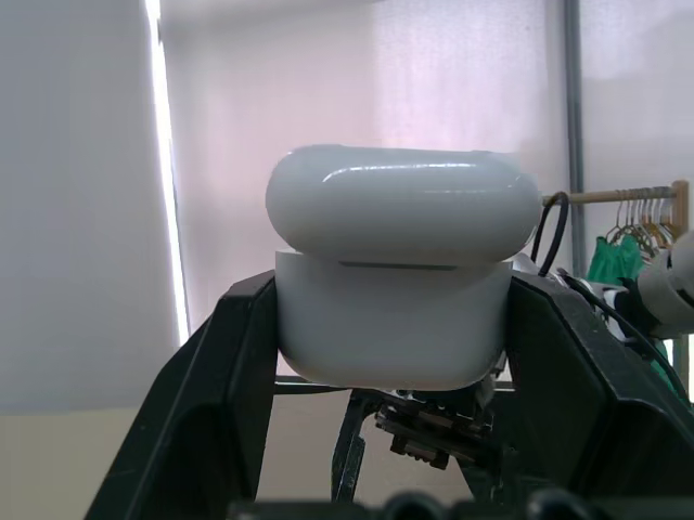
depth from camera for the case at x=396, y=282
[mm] 85
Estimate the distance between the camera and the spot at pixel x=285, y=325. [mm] 93
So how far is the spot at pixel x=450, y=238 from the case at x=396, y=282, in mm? 16
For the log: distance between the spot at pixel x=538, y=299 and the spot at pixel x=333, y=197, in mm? 43
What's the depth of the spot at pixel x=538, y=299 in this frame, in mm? 80
